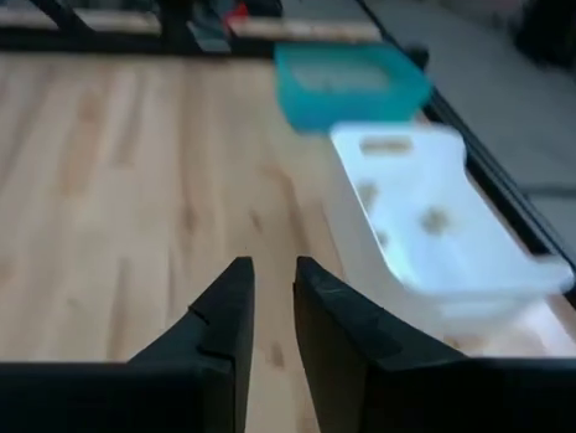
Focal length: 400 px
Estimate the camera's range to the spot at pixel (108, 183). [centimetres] Around 40.5 centimetres.
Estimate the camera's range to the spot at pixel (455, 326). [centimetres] Around 32.8 centimetres.
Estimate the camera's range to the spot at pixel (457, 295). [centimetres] Around 28.6 centimetres.
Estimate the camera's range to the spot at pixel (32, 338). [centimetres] Around 28.0 centimetres.
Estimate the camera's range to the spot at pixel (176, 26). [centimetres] Around 61.1 centimetres.
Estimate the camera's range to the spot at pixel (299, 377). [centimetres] Around 29.6 centimetres.
